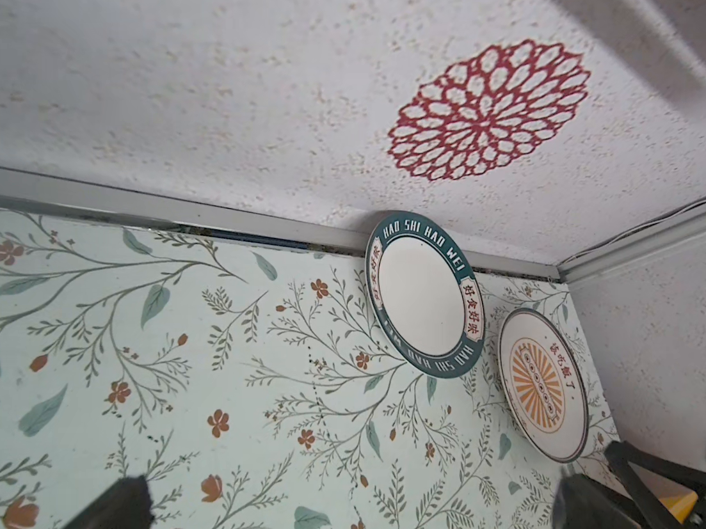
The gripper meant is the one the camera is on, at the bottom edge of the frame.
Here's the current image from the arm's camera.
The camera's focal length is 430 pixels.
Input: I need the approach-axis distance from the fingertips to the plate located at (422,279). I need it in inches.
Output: 15 in
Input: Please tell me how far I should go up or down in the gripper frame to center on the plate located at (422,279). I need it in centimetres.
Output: down 16 cm
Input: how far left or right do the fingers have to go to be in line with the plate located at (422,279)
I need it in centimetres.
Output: right 9 cm
